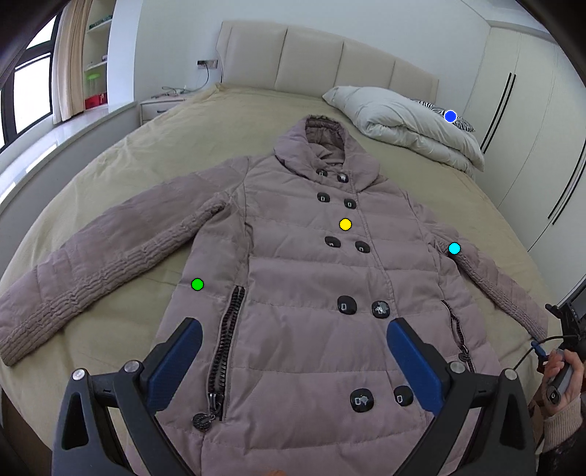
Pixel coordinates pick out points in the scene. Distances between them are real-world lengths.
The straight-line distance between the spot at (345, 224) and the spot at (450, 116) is 123.1 cm.
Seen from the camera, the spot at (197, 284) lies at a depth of 21.1 cm.
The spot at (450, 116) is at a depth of 87.3 cm.
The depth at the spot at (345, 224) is 33.9 cm.
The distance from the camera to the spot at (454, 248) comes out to 34.5 cm.
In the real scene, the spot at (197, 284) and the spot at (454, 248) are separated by 42.3 cm, point to point.
